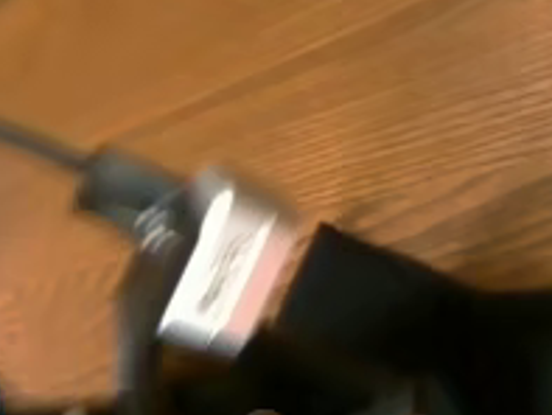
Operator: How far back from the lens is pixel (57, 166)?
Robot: 702 mm
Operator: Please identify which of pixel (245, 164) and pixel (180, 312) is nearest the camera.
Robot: Pixel (180, 312)
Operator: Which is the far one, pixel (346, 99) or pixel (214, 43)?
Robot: Pixel (214, 43)
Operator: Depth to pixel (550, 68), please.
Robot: 402 mm
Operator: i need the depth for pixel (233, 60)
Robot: 565 mm
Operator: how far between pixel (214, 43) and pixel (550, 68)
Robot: 246 mm
